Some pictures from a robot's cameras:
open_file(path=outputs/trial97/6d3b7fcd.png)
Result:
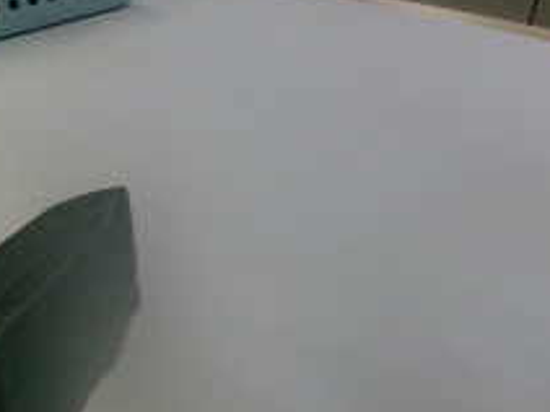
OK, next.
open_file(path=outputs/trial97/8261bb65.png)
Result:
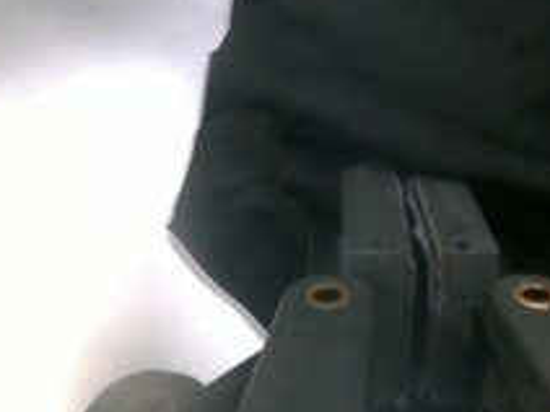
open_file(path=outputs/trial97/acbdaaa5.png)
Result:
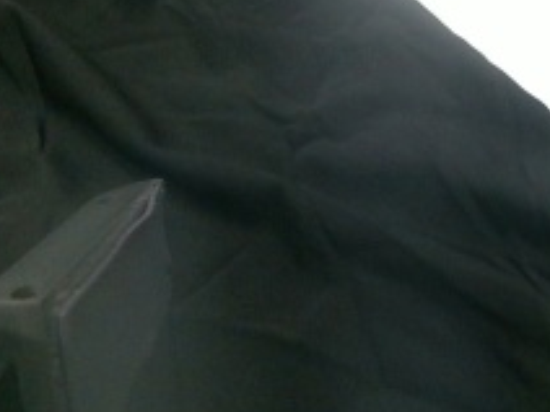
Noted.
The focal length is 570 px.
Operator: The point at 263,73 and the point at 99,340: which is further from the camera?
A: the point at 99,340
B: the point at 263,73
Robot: B
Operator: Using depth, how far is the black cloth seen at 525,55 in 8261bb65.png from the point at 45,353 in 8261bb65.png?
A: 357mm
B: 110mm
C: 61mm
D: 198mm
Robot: B
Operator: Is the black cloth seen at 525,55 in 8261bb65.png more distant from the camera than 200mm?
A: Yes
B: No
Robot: B
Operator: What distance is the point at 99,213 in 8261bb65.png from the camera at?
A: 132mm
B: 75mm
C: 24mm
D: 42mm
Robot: A
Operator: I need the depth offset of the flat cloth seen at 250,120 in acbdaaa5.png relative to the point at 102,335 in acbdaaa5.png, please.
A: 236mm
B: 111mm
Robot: B
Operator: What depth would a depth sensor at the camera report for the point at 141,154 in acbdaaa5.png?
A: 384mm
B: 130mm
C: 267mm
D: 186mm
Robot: D
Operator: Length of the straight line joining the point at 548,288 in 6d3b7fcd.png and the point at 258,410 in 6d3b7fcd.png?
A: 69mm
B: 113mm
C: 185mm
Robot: B
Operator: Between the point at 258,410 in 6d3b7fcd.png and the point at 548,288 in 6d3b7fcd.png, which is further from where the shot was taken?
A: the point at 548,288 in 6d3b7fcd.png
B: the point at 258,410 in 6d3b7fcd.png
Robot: A
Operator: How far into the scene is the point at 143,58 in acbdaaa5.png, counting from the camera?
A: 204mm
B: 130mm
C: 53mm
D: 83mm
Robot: A
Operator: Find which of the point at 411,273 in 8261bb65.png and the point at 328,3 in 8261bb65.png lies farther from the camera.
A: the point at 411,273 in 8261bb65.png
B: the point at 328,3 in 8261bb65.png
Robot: B
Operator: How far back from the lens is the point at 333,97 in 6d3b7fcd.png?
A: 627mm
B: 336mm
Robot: B
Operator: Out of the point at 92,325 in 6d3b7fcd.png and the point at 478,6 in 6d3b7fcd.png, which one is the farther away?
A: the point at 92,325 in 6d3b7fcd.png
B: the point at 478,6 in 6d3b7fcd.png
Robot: B
